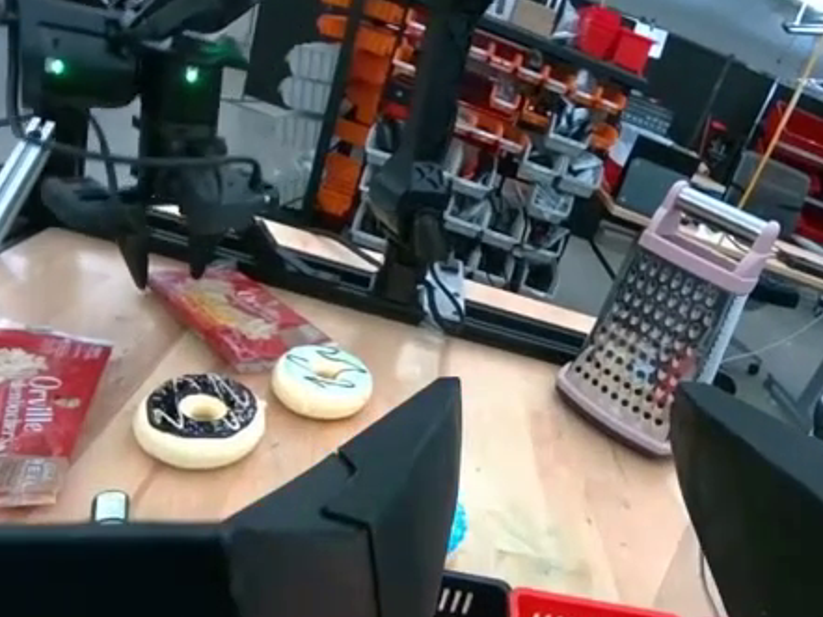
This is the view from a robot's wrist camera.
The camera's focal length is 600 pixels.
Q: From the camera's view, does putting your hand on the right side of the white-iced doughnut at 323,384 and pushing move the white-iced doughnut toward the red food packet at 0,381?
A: yes
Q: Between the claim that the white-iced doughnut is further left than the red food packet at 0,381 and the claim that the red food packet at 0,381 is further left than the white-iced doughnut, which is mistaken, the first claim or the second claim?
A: the first claim
